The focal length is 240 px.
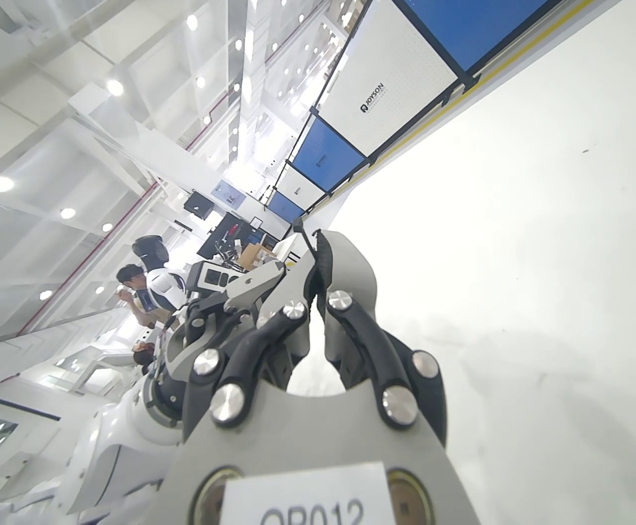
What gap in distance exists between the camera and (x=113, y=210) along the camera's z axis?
15.514 feet

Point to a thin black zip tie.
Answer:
[304, 235]

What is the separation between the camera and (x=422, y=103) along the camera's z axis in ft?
7.00

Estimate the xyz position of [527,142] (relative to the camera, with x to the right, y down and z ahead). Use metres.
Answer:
(0.210, -0.109, 0.229)

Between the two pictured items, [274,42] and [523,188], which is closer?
[523,188]

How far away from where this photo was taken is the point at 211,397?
6.5 centimetres

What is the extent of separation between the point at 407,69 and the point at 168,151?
13.699ft

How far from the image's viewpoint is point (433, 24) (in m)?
1.65

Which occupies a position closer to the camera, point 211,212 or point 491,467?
point 491,467

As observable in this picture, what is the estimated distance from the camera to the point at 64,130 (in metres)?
3.31

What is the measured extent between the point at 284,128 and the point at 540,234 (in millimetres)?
6319

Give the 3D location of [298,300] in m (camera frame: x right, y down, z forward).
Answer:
(-0.009, 0.021, 0.092)

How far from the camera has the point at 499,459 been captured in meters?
0.12

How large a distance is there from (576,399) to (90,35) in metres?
5.20

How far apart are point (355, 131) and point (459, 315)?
295.2 cm

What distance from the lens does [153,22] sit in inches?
130.18

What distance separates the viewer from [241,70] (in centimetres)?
491.1

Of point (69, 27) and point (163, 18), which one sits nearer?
point (69, 27)
